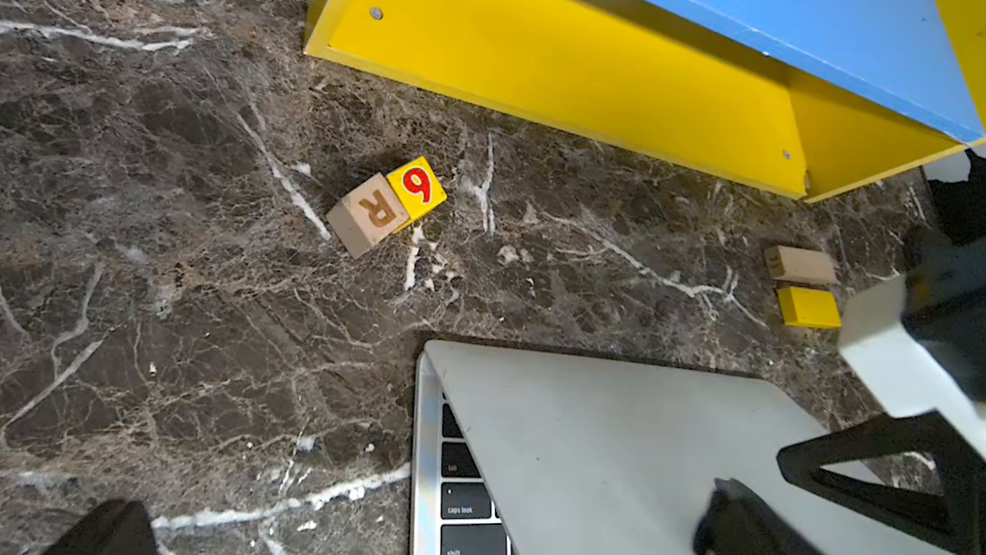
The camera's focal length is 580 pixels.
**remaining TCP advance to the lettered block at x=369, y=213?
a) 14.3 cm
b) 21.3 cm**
b

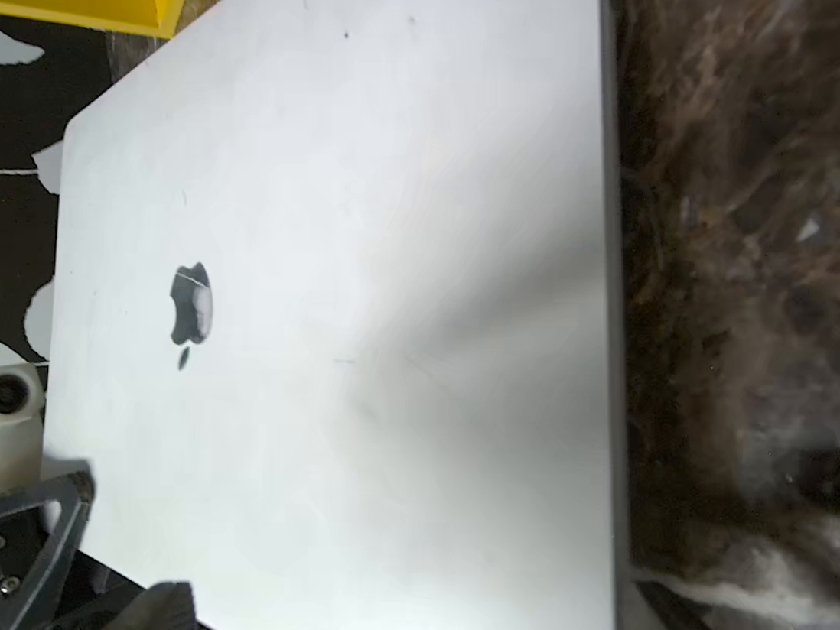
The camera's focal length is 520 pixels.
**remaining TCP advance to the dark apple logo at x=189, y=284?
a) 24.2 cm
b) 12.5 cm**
b

